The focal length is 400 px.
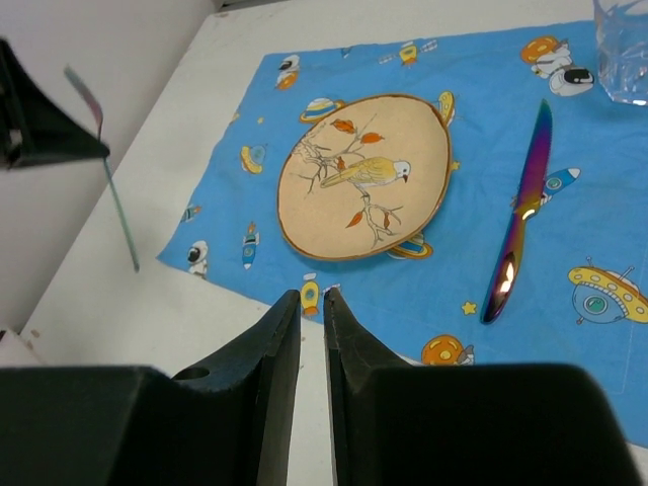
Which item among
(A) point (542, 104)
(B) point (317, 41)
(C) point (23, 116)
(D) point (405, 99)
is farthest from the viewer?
(B) point (317, 41)

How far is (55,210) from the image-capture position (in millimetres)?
692

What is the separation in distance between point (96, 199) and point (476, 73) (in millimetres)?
666

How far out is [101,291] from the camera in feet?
1.967

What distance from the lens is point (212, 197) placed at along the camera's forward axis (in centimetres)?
54.9

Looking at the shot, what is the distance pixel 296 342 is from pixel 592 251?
0.889 ft

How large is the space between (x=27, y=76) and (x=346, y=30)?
389 mm

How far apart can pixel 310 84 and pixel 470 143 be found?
25.0 centimetres

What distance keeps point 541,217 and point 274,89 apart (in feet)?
1.331

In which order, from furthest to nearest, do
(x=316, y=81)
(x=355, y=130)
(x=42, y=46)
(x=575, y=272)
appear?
(x=42, y=46) > (x=316, y=81) > (x=355, y=130) > (x=575, y=272)

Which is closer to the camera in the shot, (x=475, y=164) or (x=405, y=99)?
(x=475, y=164)

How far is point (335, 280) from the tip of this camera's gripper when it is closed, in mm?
252

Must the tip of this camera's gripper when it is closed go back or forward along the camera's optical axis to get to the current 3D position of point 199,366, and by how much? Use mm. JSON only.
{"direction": "back", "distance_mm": 68}

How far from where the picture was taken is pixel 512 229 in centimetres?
33.4

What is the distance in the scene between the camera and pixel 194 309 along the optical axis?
1.595ft

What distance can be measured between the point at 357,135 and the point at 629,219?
26.9 centimetres

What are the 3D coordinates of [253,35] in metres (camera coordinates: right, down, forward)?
(-0.123, -0.357, 0.675)

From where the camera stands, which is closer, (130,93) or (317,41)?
(317,41)

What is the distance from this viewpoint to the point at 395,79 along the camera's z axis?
462 mm

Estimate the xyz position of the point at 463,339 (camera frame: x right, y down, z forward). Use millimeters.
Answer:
(110, 75, 320)

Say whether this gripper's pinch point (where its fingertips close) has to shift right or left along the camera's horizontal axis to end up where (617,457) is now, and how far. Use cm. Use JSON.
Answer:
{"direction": "right", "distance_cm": 2.7}

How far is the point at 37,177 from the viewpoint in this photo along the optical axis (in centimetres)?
66.1

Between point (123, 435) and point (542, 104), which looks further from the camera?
point (542, 104)

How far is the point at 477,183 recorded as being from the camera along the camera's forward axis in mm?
365

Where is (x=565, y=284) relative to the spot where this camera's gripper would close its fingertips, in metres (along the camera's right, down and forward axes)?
(0.186, 0.009, 0.150)

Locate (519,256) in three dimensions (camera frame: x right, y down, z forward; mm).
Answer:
(157, 9, 322)

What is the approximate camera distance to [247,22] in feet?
2.320
